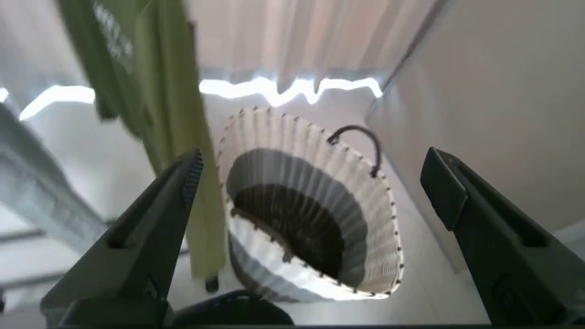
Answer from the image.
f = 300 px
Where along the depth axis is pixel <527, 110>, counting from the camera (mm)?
Looks like 821 millimetres.

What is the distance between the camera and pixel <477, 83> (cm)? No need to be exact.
The depth is 96 centimetres.

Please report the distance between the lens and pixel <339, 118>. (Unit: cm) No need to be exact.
Estimated at 151 centimetres.

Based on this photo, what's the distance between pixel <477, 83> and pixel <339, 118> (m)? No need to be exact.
Around 0.66 metres.

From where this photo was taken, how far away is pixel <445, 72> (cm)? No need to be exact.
It's about 107 centimetres away.

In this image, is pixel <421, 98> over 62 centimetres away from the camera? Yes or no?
Yes

